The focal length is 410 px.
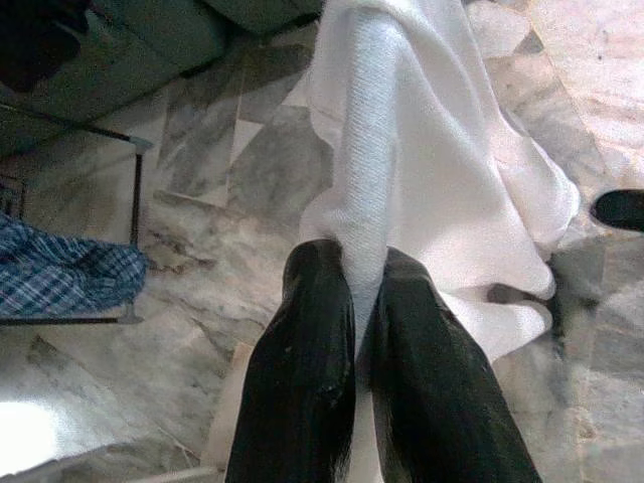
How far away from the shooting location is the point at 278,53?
104.9cm

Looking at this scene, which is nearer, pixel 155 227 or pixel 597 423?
pixel 597 423

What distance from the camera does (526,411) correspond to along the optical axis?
0.66 meters

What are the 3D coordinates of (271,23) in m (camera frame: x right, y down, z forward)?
(-0.132, -0.536, 0.996)

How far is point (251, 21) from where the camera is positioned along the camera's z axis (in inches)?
38.75

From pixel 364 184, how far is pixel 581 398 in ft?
2.40

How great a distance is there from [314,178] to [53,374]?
967 mm

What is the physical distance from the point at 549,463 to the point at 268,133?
0.88 m

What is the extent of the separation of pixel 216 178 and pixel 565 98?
79.6 cm

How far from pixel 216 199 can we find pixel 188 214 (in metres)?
0.10

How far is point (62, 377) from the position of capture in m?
1.16

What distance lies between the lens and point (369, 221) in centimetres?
7.3

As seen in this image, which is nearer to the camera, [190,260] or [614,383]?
[614,383]

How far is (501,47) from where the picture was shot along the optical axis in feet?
2.68

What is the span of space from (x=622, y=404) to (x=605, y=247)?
243 millimetres

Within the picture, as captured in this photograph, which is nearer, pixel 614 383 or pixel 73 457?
pixel 614 383

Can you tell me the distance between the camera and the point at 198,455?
0.91 metres

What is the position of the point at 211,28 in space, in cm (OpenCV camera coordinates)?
(-27.9, -52.6, 100.0)

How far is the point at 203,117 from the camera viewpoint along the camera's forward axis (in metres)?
1.12

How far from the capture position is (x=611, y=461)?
1.979 feet

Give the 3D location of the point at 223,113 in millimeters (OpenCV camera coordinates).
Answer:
(-272, -345, 1092)
